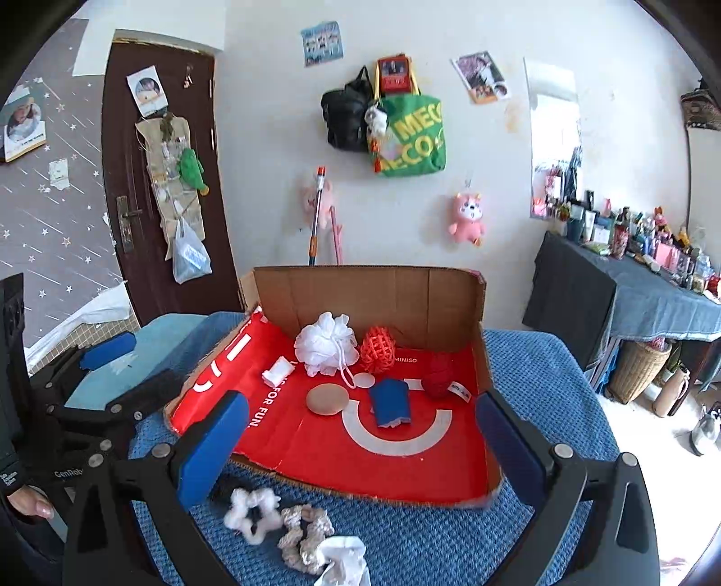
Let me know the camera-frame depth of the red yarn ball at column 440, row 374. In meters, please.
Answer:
0.343 m
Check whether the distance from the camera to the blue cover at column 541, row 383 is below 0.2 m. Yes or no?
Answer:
No
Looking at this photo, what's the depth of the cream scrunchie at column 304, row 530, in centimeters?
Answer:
19.5 cm
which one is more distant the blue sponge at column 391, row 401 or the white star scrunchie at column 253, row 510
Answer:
The blue sponge
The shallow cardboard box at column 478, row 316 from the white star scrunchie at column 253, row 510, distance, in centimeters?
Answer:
36.7 cm
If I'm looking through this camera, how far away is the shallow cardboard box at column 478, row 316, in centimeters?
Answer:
36.1 cm
